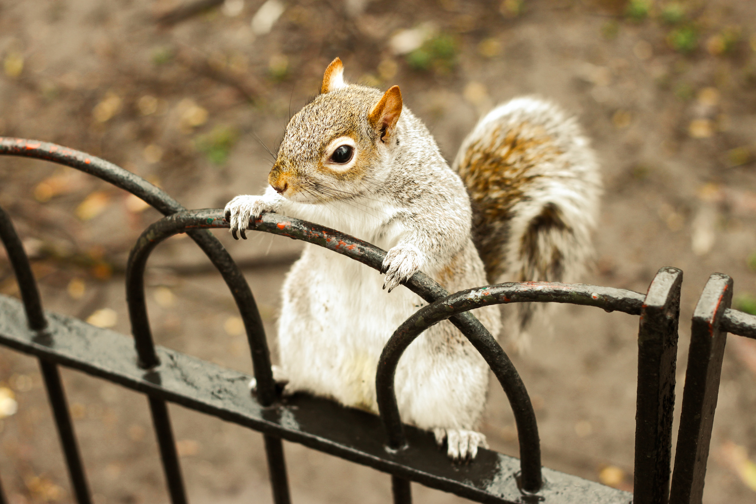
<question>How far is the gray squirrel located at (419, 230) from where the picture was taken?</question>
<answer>about 570 mm</answer>
